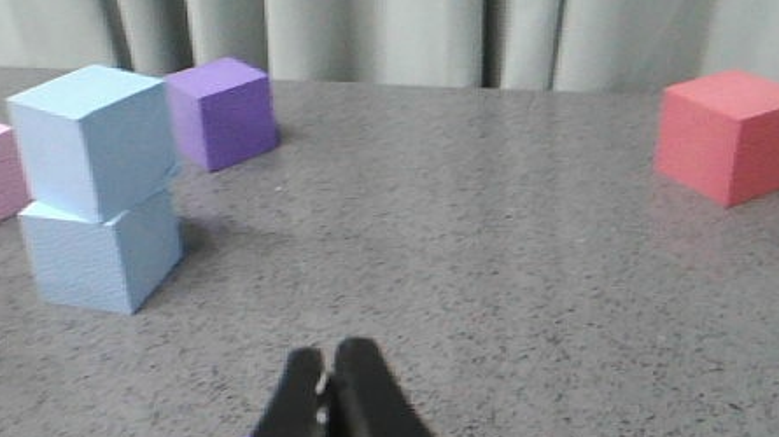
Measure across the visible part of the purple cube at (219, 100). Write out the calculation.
Physical size ≈ 8.0 cm
Opposite edges: (213, 62), (231, 165)
Size in pixels = √((231 - 213)² + (165 - 62)²) = 105 px
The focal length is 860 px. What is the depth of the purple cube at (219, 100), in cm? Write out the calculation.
Depth = focal length · physical size / size in pixels = 860 · 8.0 / 105 = 65.5 cm
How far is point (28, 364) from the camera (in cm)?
45.3
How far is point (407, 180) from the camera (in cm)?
59.9
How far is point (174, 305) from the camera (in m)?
0.489
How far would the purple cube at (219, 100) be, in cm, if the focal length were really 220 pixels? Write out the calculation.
Depth = focal length · physical size / size in pixels = 220 · 8.0 / 105 = 16.8 cm
